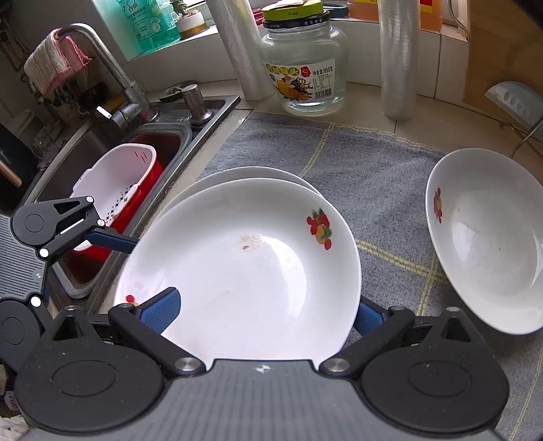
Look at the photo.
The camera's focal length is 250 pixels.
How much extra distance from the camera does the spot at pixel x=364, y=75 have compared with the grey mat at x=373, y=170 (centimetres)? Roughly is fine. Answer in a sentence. Seen from the camera, the spot at pixel x=364, y=75 lies further off than the grey mat at x=373, y=170 by about 8 centimeters.
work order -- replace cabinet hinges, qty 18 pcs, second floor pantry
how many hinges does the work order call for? 18 pcs
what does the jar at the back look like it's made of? clear glass or plastic
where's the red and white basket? it's in the sink on the left.
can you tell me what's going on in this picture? a black gripper with blue pads is at a white dish with a fruit or flower pattern on a grey cloth, next to a kitchen sink.
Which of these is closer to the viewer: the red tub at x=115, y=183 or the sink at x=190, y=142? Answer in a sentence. Of the red tub at x=115, y=183 and the sink at x=190, y=142, the lower depth value goes to the sink.
